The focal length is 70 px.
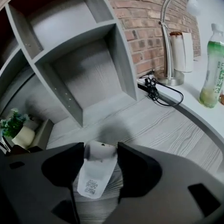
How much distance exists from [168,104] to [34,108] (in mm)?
618

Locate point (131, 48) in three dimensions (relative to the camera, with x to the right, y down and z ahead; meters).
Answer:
(0.108, -0.308, 0.288)

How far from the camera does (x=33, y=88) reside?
0.215m

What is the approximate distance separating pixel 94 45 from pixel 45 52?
0.671 feet

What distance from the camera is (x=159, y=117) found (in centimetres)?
20.9

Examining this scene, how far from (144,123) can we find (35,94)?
0.479m

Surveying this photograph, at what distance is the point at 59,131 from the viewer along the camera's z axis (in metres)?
0.297

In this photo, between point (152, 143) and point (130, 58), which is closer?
point (152, 143)

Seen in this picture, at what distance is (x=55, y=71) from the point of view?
0.733 feet

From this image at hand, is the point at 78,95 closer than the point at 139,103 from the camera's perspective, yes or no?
No

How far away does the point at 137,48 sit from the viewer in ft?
0.973

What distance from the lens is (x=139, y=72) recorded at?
37.5 centimetres

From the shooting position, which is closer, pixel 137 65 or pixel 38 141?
pixel 38 141

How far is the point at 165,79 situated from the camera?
11.27 inches

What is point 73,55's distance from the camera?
223 mm

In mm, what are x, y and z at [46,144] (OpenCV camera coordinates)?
(-306, 162, 252)

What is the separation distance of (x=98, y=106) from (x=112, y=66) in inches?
7.93

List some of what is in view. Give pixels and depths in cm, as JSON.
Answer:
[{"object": "bench", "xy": [162, 125], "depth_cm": 18.8}]
